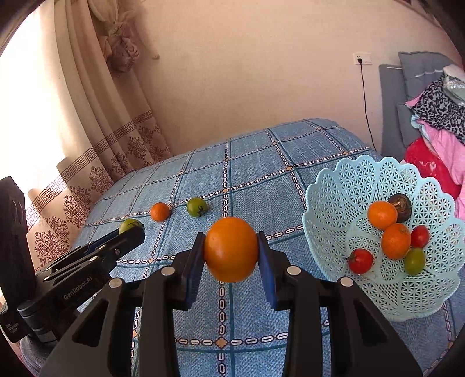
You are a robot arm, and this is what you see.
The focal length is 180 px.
How wide is the green fruit at (197, 206) from the gripper's point of view? Report lengths in centimetres.
=> 3.5cm
Of the orange at (231, 242) and the green fruit at (197, 206), which lies nearer to the camera?
=> The orange
Is the blue checked cloth at (255, 177) nearer to the camera than the light blue lattice basket at (336, 225), or the other way round?
=> The light blue lattice basket
